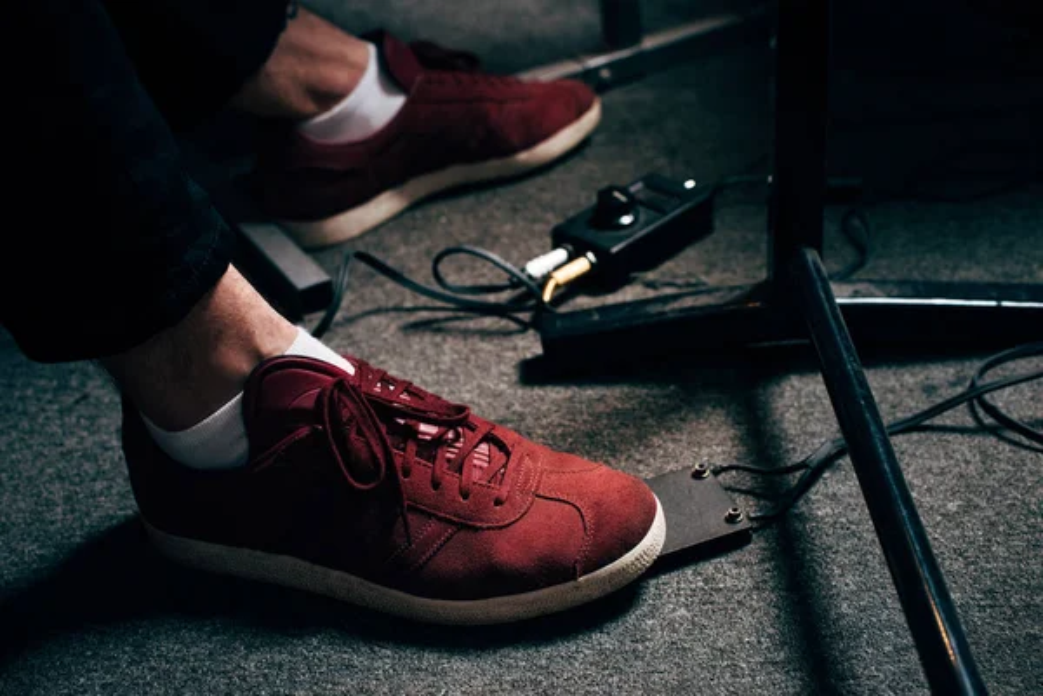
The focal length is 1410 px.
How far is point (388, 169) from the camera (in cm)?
107.2
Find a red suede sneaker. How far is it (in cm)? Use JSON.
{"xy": [395, 503], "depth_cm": 72.0}
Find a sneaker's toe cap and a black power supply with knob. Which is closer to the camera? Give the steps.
Sneaker's toe cap: pixel (602, 508), depth ~ 72.4 cm
Black power supply with knob: pixel (637, 227), depth ~ 97.2 cm
Depths: 72.4 < 97.2
Answer: sneaker's toe cap
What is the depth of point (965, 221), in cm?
97.9
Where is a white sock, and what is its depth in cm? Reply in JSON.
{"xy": [230, 421], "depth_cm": 72.5}
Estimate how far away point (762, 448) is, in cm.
80.9
